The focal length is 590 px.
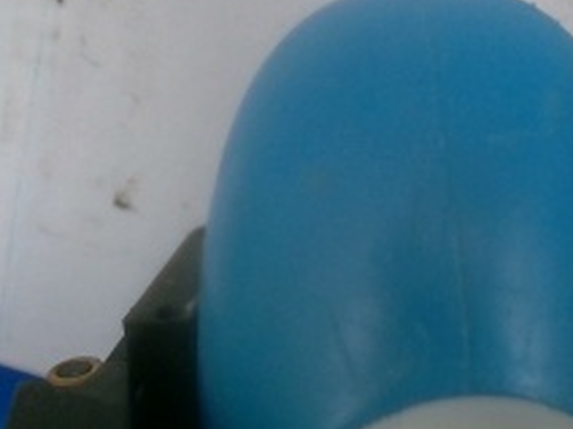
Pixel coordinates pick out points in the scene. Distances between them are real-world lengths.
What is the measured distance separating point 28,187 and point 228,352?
0.193 meters

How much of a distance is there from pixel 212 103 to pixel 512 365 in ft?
0.593

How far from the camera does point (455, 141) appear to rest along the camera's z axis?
0.231 feet

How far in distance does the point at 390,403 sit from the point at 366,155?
0.030 metres

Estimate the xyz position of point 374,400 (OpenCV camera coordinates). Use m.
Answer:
(0.009, 0.020, 0.061)

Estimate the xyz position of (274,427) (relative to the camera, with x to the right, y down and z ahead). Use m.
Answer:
(-0.001, 0.024, 0.066)

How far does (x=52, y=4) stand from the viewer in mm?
224

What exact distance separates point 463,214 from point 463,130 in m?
0.011

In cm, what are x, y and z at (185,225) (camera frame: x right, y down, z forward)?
(-3.9, 0.5, 23.5)

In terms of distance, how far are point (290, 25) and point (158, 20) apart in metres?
0.048

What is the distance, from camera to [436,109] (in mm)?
73

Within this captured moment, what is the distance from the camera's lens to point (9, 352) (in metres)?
0.257

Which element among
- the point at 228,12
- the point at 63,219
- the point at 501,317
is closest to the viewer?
the point at 501,317

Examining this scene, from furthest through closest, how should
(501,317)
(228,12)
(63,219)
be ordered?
(63,219)
(228,12)
(501,317)

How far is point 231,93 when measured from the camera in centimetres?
22.2

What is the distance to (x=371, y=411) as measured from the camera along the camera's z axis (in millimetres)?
61

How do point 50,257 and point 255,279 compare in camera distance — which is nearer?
point 255,279

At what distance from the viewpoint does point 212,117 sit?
0.225 m

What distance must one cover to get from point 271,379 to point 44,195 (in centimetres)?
19.7

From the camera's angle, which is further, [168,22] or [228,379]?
[168,22]

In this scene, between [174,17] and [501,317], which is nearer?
[501,317]

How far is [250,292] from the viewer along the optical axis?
72 mm

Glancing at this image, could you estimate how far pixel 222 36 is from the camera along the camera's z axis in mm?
218
